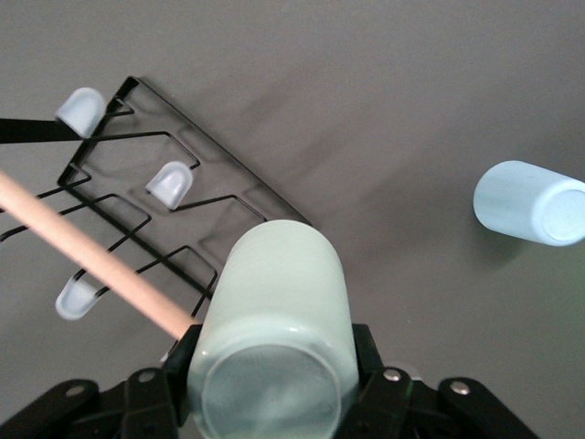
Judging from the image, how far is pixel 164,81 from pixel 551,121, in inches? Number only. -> 15.1
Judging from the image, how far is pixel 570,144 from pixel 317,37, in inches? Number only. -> 10.9
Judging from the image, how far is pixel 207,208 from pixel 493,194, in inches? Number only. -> 11.1
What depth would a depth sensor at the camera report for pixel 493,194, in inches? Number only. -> 13.4
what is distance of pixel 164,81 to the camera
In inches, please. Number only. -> 13.1
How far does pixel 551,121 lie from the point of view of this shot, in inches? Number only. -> 13.8
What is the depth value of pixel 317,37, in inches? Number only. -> 12.9
